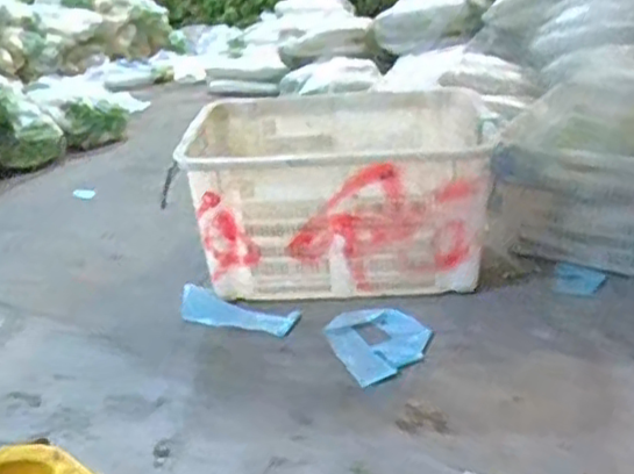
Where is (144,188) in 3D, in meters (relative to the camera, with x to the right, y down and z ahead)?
(-0.481, -0.135, 2.166)

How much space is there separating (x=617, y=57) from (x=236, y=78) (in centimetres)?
131.4

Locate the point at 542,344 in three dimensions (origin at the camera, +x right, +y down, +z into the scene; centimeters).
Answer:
(41.9, 20.0, 142.4)

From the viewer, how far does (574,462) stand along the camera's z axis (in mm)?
1141

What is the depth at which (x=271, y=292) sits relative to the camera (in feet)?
5.187

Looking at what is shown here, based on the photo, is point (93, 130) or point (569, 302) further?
point (93, 130)

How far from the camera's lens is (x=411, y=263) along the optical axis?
1521mm

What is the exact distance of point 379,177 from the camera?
4.622 feet

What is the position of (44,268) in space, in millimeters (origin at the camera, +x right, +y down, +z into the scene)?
(-626, 74, 1782)

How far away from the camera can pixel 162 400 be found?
4.472 ft

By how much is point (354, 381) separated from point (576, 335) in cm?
41.9

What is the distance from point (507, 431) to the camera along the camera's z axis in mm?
1238

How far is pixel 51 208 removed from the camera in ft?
7.030

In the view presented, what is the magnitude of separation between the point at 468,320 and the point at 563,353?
0.656 feet

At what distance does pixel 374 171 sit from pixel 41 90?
1.439 meters

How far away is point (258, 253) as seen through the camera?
1537 mm

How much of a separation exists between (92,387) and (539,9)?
1391mm

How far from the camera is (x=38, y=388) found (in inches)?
55.58

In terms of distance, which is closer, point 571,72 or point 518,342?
point 518,342

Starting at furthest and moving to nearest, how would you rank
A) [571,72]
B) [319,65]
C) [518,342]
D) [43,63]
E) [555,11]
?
[43,63]
[319,65]
[571,72]
[555,11]
[518,342]

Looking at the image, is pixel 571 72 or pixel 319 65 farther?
pixel 319 65

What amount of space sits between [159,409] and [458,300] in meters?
0.616

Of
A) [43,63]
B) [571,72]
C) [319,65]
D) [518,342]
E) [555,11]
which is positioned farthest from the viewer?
[43,63]
